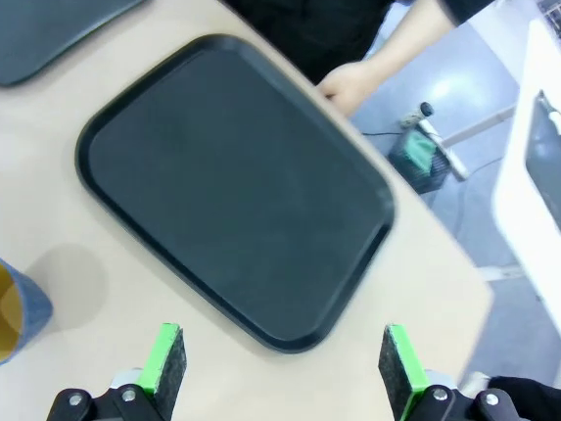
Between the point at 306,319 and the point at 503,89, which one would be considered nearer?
the point at 306,319

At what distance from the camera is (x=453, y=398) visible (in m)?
0.08

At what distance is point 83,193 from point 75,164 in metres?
0.03

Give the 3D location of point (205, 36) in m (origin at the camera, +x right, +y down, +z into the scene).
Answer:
(-0.094, -0.217, 0.397)

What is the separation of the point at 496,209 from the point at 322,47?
442 mm

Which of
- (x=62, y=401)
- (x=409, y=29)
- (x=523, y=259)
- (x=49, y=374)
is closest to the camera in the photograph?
(x=62, y=401)

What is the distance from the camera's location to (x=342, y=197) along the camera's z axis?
43.3 centimetres

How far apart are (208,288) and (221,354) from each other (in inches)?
2.80

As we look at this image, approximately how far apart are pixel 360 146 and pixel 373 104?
1359mm

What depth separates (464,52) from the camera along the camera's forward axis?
2.27 meters

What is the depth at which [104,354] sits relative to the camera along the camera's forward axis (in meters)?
0.29

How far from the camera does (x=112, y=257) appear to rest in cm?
31.8

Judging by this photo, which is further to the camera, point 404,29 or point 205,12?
point 404,29

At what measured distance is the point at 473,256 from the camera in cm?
178.5

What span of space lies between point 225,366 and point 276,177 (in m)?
0.21

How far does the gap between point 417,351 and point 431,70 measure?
204.9cm

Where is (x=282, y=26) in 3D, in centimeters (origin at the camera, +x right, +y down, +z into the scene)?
(0.2, -30.3, 52.9)

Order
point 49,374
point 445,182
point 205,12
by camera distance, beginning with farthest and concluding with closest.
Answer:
point 445,182, point 205,12, point 49,374

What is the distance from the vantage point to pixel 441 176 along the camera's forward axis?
1.65 metres

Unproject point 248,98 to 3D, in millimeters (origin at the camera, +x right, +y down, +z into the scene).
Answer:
(-39, -136, 412)

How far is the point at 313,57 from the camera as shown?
0.58 meters

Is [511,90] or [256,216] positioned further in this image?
[511,90]

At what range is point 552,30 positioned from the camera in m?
3.64
